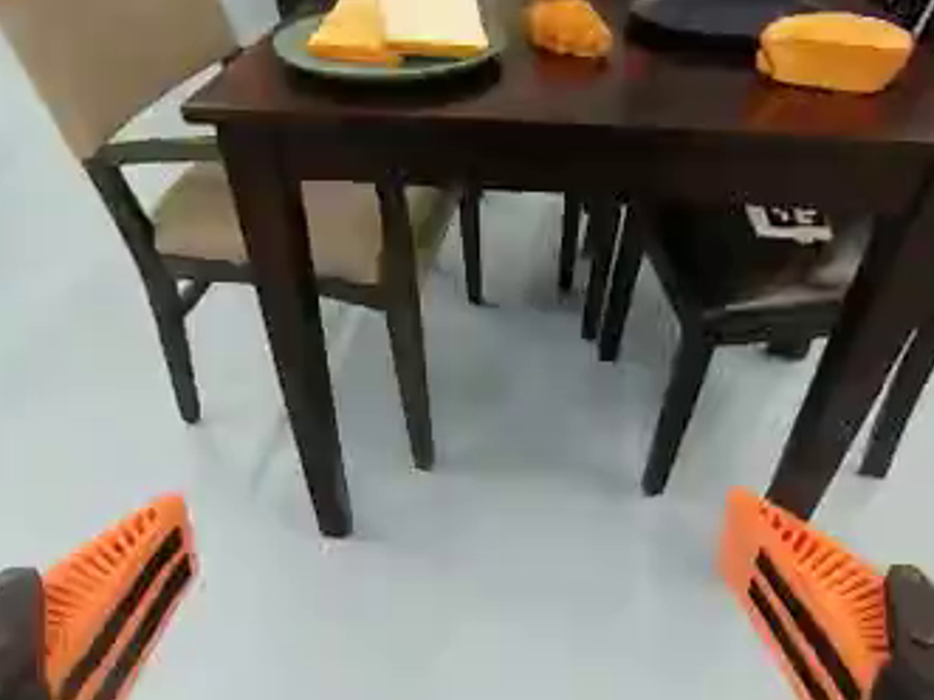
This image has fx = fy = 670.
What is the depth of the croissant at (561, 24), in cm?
79.3
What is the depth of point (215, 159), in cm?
98.3
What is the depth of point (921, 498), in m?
1.150
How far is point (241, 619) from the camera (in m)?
1.029
